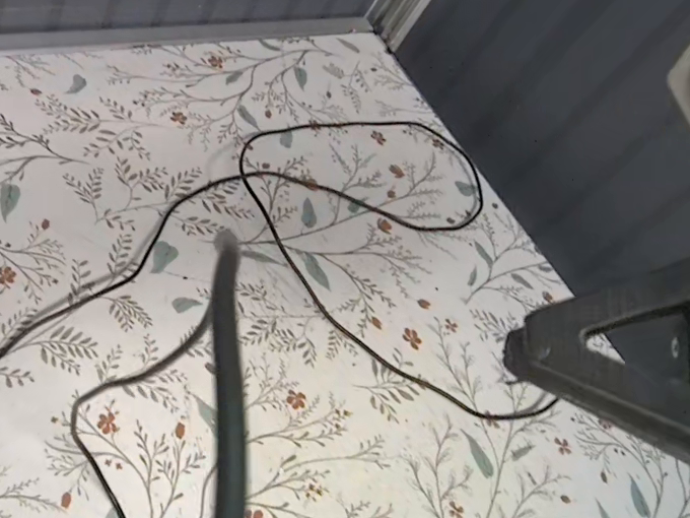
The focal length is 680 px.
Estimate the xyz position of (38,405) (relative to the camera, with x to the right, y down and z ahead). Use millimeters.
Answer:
(-183, 83, 378)

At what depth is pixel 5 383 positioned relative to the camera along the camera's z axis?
37.3cm

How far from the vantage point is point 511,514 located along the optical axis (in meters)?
0.535

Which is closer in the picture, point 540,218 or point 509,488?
point 509,488

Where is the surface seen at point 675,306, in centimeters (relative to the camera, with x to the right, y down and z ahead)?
(8.8, 1.2, 23.1)

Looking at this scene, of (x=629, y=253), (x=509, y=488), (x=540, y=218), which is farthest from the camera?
(x=540, y=218)

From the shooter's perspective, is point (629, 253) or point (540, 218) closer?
point (629, 253)

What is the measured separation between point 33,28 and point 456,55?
47.6cm

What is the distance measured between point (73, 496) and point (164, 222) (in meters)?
0.209

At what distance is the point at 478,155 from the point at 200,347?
1.566ft

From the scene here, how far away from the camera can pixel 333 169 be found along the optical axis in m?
0.644

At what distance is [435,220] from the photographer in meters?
0.678

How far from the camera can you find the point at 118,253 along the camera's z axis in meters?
0.468

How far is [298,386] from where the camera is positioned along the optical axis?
0.493m

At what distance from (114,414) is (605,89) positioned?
0.555m

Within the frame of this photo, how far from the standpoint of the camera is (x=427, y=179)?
0.709 meters

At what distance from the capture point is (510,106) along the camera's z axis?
807 millimetres

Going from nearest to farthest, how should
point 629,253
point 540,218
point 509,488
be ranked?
point 509,488
point 629,253
point 540,218

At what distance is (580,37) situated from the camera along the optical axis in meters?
0.743

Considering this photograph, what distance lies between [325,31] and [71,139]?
13.99 inches

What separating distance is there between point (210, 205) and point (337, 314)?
126mm

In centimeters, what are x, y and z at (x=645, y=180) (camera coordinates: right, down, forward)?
(25.7, -6.8, 73.2)
